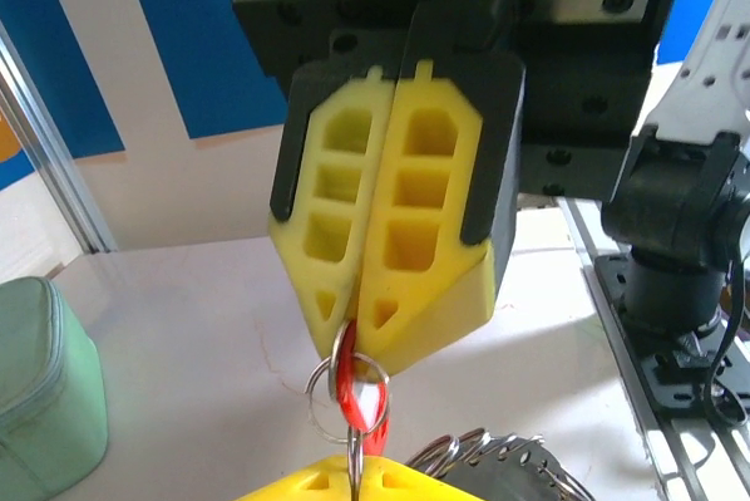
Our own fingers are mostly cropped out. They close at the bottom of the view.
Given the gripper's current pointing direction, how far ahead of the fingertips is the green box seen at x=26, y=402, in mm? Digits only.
206
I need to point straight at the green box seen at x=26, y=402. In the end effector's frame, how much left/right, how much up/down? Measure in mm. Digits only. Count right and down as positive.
(-228, 140)
